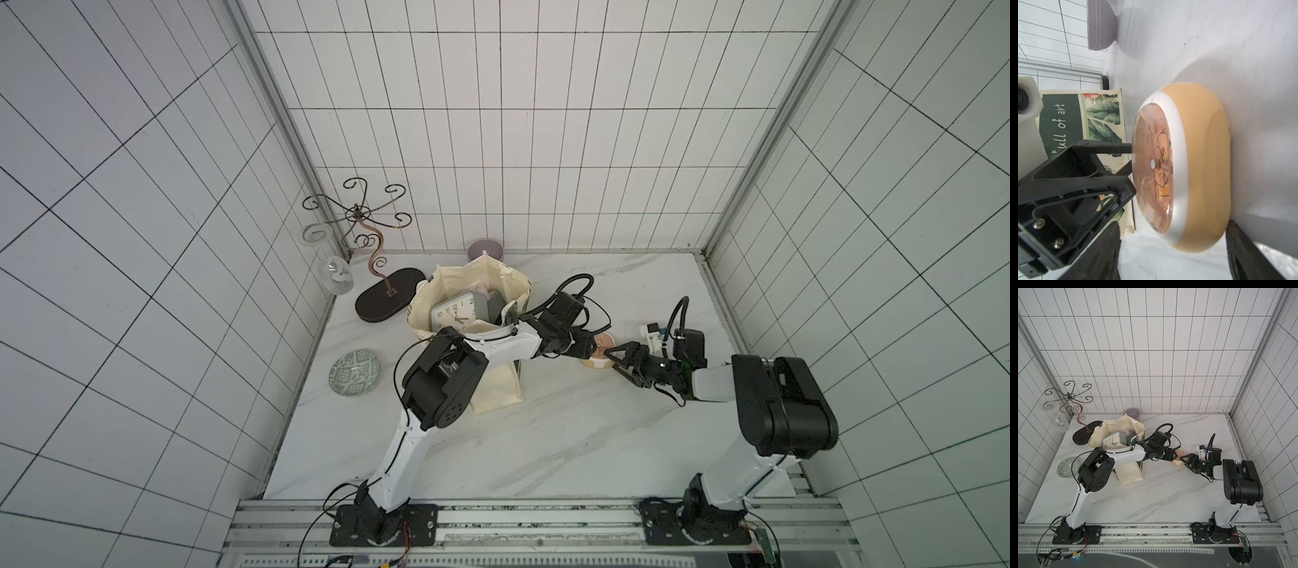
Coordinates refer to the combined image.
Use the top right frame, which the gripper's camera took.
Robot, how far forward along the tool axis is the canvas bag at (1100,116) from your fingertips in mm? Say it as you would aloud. two hundred fifty-six millimetres
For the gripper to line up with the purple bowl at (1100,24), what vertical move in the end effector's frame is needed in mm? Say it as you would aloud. up: one hundred forty-eight millimetres
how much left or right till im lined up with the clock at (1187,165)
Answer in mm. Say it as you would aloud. right: six millimetres
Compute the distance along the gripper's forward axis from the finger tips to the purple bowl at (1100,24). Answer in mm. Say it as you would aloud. three hundred fifty-nine millimetres
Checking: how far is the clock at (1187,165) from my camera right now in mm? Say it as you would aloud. seventy-nine millimetres
